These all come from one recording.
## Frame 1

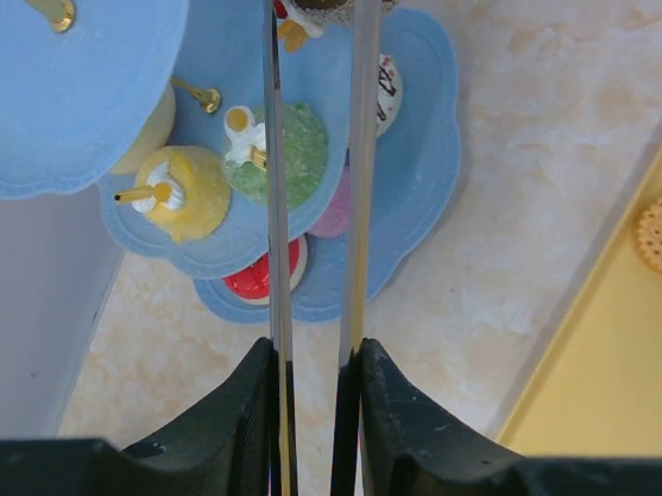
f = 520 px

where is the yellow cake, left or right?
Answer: left
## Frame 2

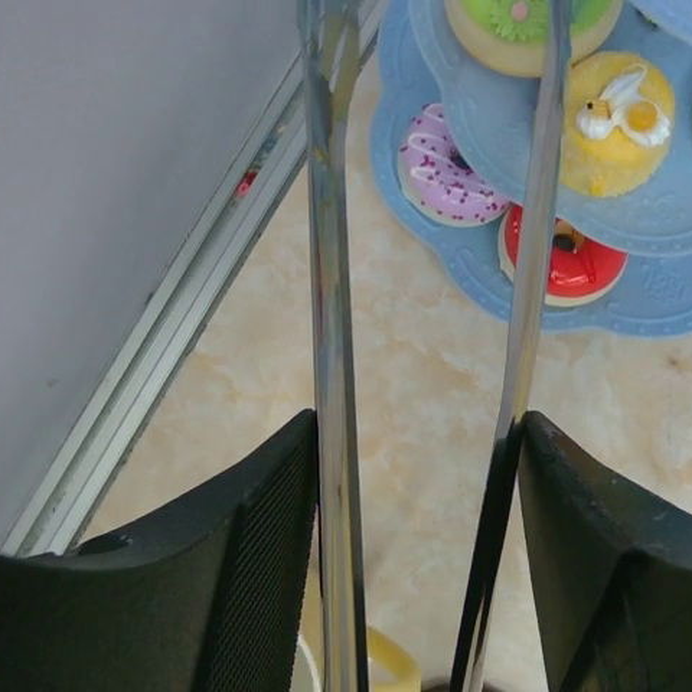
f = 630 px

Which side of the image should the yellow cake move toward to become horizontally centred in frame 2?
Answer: left
